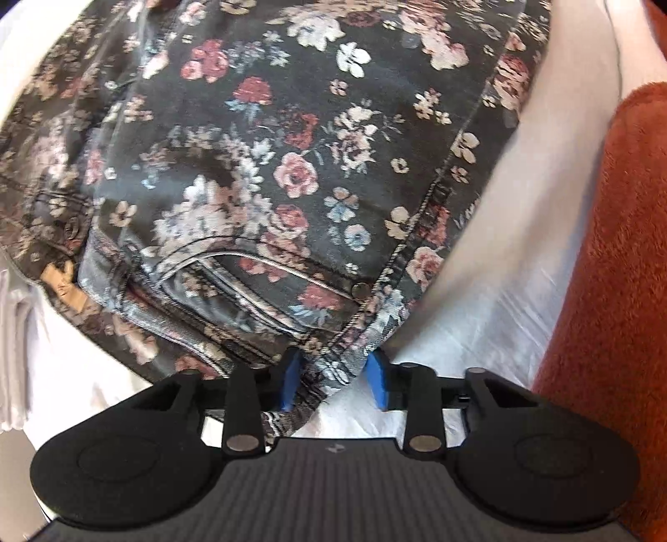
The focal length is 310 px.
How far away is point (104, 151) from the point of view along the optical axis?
0.483 feet

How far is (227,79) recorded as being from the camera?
0.135 metres

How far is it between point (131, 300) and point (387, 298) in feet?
0.461

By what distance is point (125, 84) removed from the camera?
0.139 metres

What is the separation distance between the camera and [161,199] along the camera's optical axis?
0.145 metres

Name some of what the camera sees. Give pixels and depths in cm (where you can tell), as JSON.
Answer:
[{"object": "pale bed sheet", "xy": [492, 300], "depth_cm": 14.0}, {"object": "rust-red blanket", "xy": [617, 292]}]

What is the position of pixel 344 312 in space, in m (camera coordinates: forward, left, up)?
(0.146, -0.004, -0.017)

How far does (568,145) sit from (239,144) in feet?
0.578

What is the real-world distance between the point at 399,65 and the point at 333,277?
11.2 cm

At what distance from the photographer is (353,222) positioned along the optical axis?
0.454ft

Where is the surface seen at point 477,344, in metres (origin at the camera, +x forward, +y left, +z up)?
(0.144, -0.072, -0.034)

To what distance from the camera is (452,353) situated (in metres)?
0.147

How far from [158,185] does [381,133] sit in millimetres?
119

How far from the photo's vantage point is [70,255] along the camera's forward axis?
0.522 ft

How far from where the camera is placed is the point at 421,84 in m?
0.126
